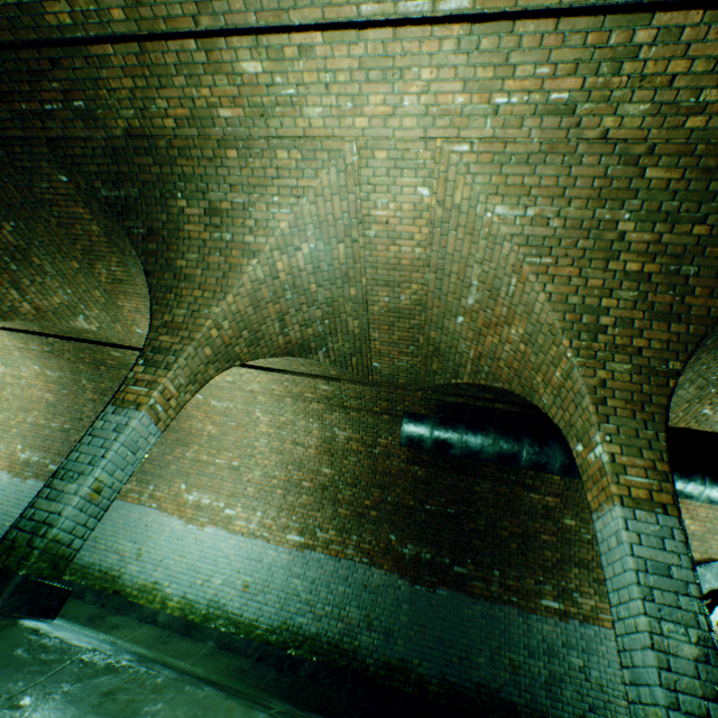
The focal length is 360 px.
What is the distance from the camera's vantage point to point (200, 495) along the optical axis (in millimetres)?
8320

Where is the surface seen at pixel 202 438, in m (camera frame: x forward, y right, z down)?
(8.80, -3.83, 1.94)

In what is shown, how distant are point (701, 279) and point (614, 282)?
0.74 metres

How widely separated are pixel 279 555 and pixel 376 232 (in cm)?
661

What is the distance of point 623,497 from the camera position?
293 cm

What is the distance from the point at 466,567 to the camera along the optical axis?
23.0ft

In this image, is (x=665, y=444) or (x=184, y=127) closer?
(x=665, y=444)

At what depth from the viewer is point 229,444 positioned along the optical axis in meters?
8.64

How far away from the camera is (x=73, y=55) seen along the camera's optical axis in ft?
12.1

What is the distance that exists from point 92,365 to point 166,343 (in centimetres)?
638

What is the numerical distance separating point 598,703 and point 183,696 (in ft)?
22.7

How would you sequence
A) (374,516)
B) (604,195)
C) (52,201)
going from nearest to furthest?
(604,195), (52,201), (374,516)

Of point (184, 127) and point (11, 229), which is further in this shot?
point (11, 229)

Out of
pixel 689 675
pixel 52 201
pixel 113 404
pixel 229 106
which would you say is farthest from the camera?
pixel 52 201

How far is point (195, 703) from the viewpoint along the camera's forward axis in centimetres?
209

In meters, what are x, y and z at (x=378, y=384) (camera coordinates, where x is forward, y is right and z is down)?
(6.79, 0.37, 0.48)

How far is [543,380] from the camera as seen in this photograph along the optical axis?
416cm

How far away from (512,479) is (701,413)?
323 centimetres

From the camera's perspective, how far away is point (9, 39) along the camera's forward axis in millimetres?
3820

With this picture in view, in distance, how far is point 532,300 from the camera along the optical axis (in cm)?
389

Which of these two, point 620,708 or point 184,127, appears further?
point 620,708

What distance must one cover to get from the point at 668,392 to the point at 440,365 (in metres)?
2.94

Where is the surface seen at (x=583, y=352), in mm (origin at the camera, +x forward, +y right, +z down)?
(3611, 2263, -62)
